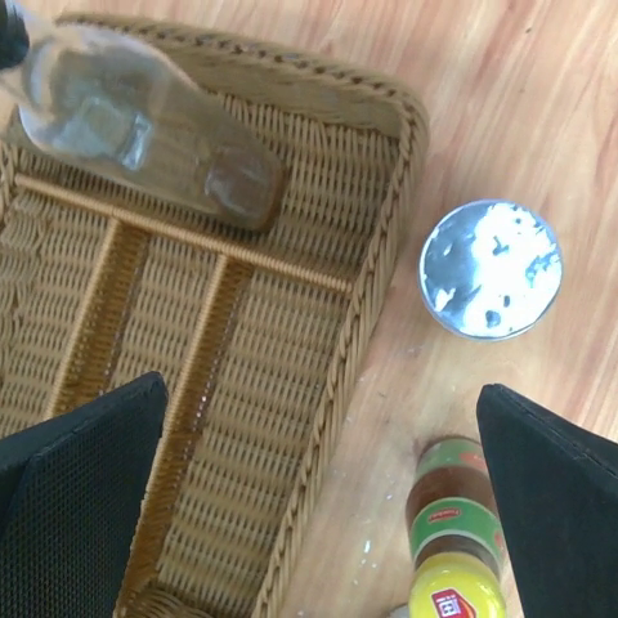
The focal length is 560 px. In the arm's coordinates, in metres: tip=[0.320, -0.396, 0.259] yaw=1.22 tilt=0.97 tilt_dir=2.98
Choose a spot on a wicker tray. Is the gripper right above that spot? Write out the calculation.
Wicker tray: at (117, 289)
Going straight down, the gripper lands at: (412, 366)
Offset right in the picture: about -0.207 m
Offset up in the picture: about 0.051 m
Picture right, in the arm's axes = (cos(yaw), sin(yaw)) = (cos(1.22), sin(1.22)) = (0.344, 0.939)
Picture up, in the arm's axes = (-sin(yaw), cos(yaw)) = (-0.939, 0.344)
Move = offset right * picture right + offset up * picture up = -0.207 * (0.344, 0.939) + 0.051 * (-0.939, 0.344) = (-0.119, -0.177) m
Goal = tip + move = (0.320, -0.396) + (-0.119, -0.177) = (0.201, -0.573) m
Length of the move = sqrt((-0.119)^2 + (-0.177)^2) = 0.213 m
Lined up (within 0.02 m)? 0.213 >= 0.02, so no
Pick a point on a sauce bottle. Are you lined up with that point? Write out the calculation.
Sauce bottle: at (455, 527)
Going straight down, the gripper lands at: (412, 366)
Offset right in the picture: about 0.034 m
Offset up in the picture: about -0.061 m
Picture right, in the arm's axes = (cos(yaw), sin(yaw)) = (cos(1.22), sin(1.22)) = (0.344, 0.939)
Picture up, in the arm's axes = (-sin(yaw), cos(yaw)) = (-0.939, 0.344)
Move = offset right * picture right + offset up * picture up = 0.034 * (0.344, 0.939) + (-0.061) * (-0.939, 0.344) = (0.069, 0.011) m
Goal = tip + move = (0.320, -0.396) + (0.069, 0.011) = (0.389, -0.385) m
Length of the move = sqrt(0.069^2 + 0.011^2) = 0.070 m
Lined up (within 0.02 m)? 0.070 >= 0.02, so no
